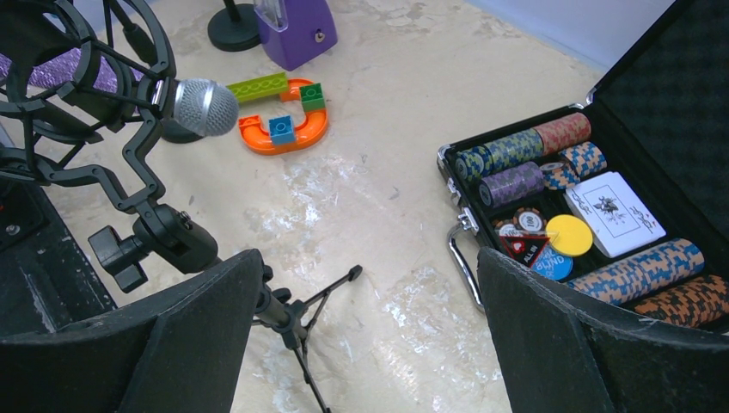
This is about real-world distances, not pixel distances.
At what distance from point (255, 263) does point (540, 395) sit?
104mm

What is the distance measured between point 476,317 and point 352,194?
213 millimetres

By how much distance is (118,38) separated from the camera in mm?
668

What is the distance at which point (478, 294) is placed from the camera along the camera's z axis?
0.410 m

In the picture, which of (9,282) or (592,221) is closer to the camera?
(592,221)

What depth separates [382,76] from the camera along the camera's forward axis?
58.2 centimetres

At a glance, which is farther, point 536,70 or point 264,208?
point 536,70

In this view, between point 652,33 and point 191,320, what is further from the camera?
point 652,33

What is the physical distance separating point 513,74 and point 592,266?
31.6cm

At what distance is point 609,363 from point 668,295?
393 millimetres

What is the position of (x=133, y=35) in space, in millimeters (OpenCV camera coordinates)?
(-285, -211, 442)

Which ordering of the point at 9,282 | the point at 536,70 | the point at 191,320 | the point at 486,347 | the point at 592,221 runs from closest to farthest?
the point at 191,320 < the point at 486,347 < the point at 592,221 < the point at 9,282 < the point at 536,70

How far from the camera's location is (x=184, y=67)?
619mm

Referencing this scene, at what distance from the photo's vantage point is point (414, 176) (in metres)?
0.494

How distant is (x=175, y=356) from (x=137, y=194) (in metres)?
0.095

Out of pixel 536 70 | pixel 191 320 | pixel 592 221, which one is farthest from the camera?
pixel 536 70

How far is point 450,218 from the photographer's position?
1.522ft

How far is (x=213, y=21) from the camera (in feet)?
2.121

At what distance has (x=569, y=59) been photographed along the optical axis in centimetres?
57.5

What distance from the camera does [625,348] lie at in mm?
63

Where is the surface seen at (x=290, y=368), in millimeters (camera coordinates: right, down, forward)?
(-85, 166, 395)

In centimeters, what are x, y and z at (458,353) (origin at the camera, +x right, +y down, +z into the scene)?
(9.2, 14.9, 39.2)

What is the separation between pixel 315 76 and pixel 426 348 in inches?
17.10
